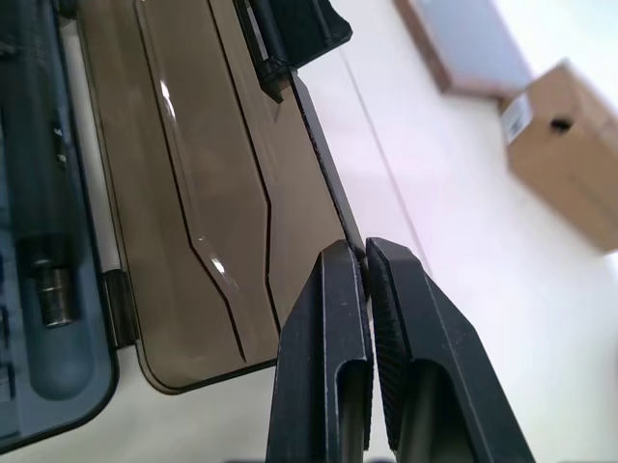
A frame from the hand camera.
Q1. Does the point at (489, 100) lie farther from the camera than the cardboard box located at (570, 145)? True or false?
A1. true

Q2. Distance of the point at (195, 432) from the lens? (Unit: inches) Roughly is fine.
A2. Around 5 in.

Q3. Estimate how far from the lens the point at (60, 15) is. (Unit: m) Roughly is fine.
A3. About 0.17 m from the camera.

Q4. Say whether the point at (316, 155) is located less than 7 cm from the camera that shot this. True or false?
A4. false

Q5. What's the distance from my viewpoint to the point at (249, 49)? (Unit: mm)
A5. The depth is 117 mm.

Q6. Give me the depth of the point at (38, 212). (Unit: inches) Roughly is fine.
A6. 5 in, roughly.

